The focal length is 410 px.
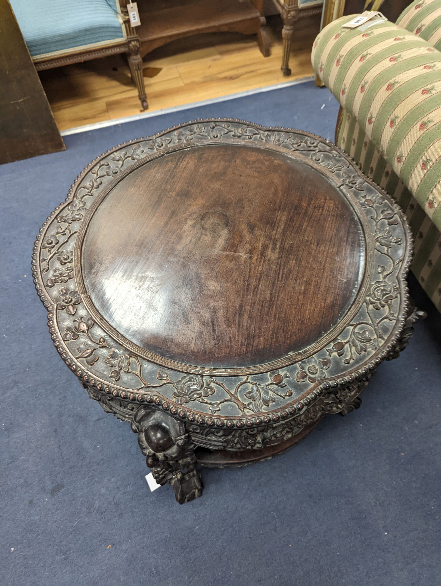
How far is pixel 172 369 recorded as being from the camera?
86 cm

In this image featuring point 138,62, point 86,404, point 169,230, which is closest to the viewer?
point 169,230

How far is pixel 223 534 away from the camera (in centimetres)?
108

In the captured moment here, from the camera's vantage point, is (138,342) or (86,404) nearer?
(138,342)

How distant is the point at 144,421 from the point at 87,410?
20.1 inches

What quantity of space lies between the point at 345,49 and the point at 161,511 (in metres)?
1.56

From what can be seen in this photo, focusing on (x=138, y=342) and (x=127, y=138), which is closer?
(x=138, y=342)

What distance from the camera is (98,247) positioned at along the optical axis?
1.05 meters

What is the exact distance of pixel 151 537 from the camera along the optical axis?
1077 millimetres

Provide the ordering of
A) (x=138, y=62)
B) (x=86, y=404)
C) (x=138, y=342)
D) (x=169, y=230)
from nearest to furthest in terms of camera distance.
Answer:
(x=138, y=342)
(x=169, y=230)
(x=86, y=404)
(x=138, y=62)

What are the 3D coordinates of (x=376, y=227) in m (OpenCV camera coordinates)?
(0.40, -0.17, 1.04)

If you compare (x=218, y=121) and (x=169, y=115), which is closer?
(x=218, y=121)

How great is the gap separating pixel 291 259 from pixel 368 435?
62 cm

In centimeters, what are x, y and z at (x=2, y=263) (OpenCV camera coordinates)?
(-89, -12, 168)

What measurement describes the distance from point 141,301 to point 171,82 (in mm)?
1968

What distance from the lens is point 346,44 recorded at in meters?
1.40

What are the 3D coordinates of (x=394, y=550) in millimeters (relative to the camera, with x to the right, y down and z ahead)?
(441, 653, 1041)

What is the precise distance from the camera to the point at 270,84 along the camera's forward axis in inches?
93.4

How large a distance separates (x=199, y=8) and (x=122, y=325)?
2259 millimetres

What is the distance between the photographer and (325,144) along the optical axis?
4.06ft

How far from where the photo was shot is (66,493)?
45.4 inches

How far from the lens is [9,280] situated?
163 cm

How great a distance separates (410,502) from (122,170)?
4.06ft
